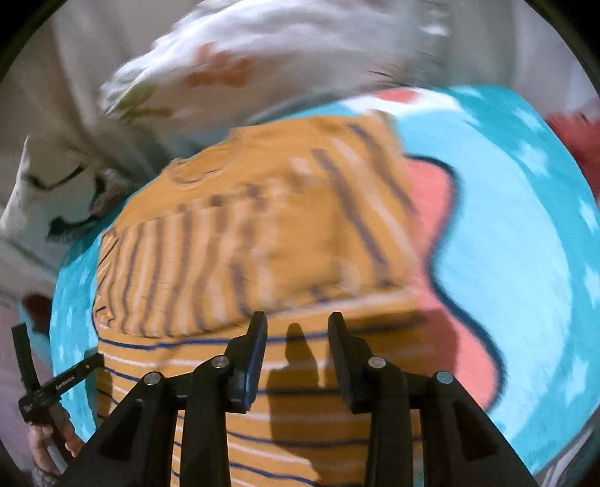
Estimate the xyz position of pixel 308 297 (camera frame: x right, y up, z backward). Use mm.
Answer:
(9, -30, -162)

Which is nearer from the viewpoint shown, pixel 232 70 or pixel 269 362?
pixel 269 362

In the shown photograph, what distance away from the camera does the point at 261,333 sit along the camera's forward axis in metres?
0.10

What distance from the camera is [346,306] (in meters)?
0.15

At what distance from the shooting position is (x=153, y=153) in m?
0.32

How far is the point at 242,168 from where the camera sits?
22.4 centimetres

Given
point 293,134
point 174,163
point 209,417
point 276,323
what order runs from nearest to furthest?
point 209,417 < point 276,323 < point 293,134 < point 174,163

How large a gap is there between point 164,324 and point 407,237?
0.23 meters

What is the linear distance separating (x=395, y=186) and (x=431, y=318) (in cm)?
10.1

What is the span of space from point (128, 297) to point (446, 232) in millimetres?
333

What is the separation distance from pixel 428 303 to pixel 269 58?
10.87 inches

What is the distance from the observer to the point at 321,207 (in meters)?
0.18

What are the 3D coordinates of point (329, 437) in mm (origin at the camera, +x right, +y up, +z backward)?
(24, -127, -123)

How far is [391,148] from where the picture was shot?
0.16 meters

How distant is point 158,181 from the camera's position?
0.910 feet

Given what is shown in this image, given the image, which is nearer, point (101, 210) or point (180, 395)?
point (180, 395)

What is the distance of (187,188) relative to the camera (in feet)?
0.83
